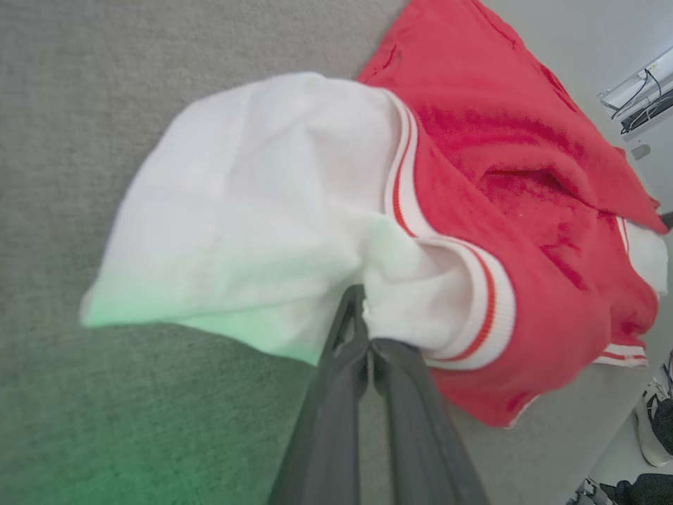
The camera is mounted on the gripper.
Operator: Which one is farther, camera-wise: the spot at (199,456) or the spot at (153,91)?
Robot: The spot at (153,91)
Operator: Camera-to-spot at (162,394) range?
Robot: 0.105m
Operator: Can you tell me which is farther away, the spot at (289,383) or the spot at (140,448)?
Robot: The spot at (289,383)
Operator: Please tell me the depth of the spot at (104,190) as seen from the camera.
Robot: 0.115m
